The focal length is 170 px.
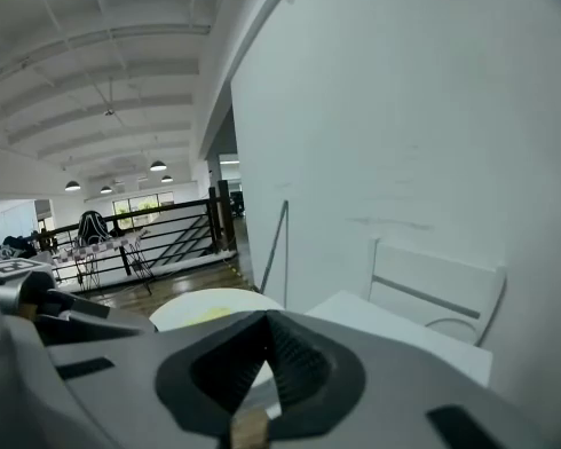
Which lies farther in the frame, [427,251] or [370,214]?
[370,214]

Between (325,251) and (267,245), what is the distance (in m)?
0.545

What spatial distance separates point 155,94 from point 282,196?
13.348ft

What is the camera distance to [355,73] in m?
0.389

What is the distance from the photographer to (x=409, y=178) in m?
0.357

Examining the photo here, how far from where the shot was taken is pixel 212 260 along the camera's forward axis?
2.372 meters

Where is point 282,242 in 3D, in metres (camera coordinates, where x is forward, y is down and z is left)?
(0.954, 0.098, -0.010)

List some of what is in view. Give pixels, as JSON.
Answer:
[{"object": "plate", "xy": [207, 306]}]

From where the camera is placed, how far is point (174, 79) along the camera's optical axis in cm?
239.3

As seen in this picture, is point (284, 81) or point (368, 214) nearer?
point (368, 214)

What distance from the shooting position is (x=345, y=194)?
53.7 cm

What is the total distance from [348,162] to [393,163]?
0.470 feet

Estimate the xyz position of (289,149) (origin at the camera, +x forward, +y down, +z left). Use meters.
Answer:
(0.741, -0.336, -0.041)

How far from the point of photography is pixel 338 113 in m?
0.485

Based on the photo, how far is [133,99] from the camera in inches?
96.93

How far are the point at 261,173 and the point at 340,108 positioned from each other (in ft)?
2.071

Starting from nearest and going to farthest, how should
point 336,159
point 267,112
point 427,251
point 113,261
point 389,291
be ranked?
point 427,251, point 389,291, point 336,159, point 267,112, point 113,261

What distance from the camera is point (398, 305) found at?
390mm
